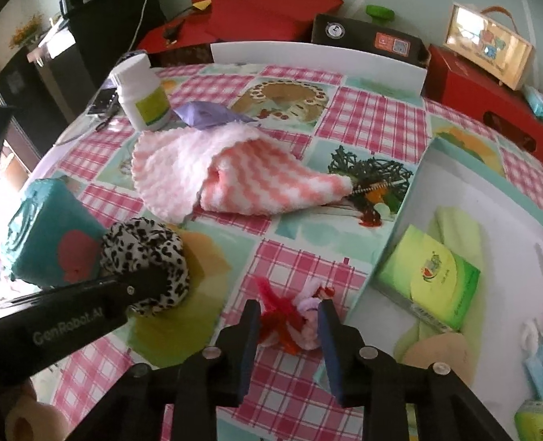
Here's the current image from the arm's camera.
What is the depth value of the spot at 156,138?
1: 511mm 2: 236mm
2
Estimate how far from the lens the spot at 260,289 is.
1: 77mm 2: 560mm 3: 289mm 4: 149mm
4
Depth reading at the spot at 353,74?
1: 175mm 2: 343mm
2
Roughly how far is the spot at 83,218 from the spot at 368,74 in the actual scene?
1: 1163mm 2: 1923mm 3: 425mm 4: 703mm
3
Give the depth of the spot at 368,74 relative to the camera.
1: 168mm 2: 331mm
2
